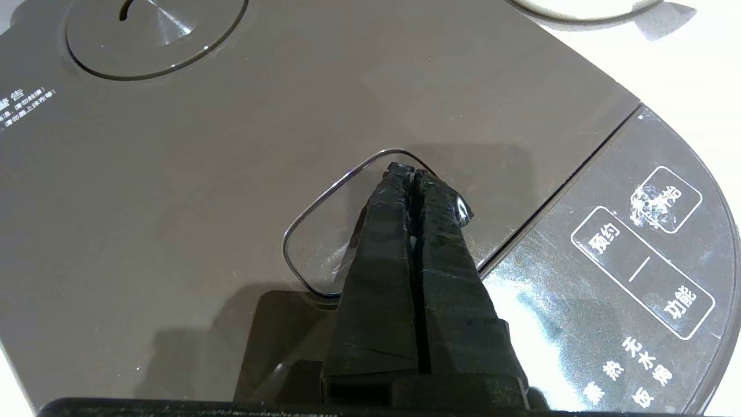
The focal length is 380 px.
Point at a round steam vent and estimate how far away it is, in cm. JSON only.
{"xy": [151, 35], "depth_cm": 16.9}
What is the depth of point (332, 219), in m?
0.140
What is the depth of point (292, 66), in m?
0.165
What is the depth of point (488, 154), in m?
0.148
